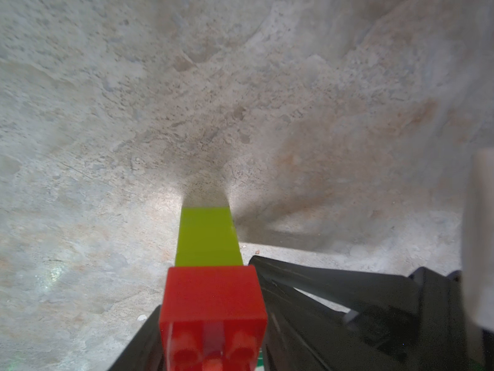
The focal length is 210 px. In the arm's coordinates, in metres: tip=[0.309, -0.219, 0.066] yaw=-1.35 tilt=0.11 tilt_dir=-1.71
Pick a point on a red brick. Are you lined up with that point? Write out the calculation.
Red brick: pixel (213, 296)
Going straight down, the gripper lands at: (209, 234)
Gap right in the image ≈ -0.002 m
Gap up in the image ≈ 0.031 m, after correcting for the viewing angle (in raw pixels, the point is below the landing spot)
Image right, in the arm's axes = (cos(yaw), sin(yaw)) = (cos(-1.35), sin(-1.35)) = (0.219, -0.976)
Image up, in the arm's axes = (-sin(yaw), cos(yaw)) = (0.976, 0.219)
Move = gap right · image right + gap up · image up = -0.002 · (0.219, -0.976) + 0.031 · (0.976, 0.219) = (0.030, 0.009) m
New position = tip + move = (0.309, -0.219) + (0.030, 0.009) = (0.339, -0.210) m
Length of the move = √(0.030² + 0.009²) = 0.031 m
Lined up (within 0.02 m)? 0.031 ≥ 0.02, so no
